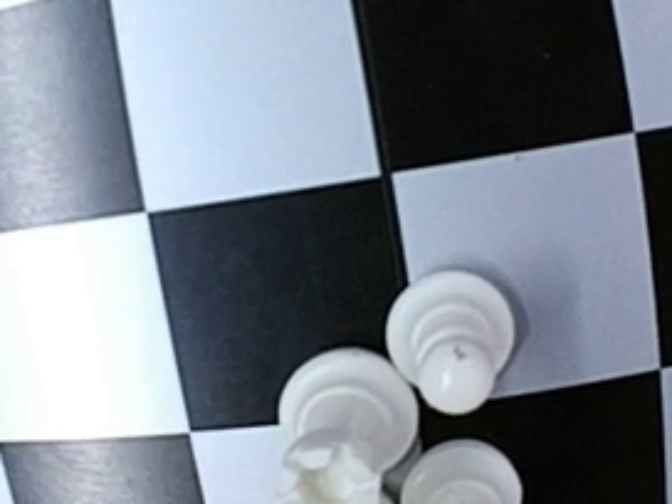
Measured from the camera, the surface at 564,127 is 4.0 in away.
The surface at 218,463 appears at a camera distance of 4.5 in.
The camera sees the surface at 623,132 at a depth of 4.0 in.
